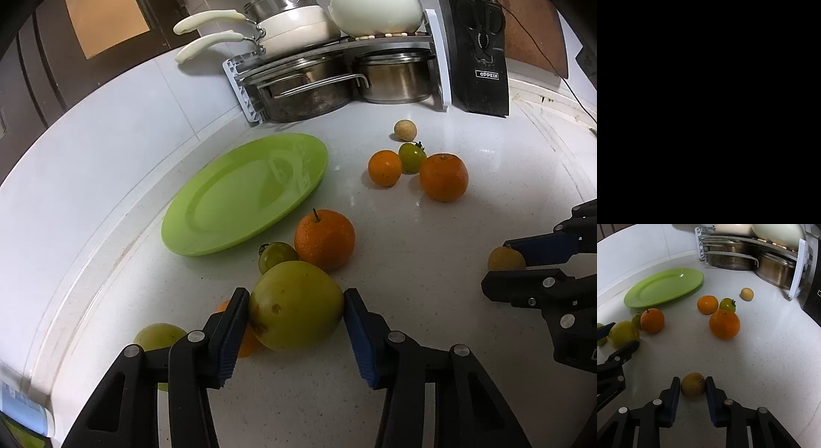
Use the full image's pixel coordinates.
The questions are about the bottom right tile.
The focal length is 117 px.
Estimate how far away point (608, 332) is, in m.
0.149
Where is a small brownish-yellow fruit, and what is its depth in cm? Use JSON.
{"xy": [693, 384], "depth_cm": 10.6}
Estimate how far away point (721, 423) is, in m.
0.063
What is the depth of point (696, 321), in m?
0.189
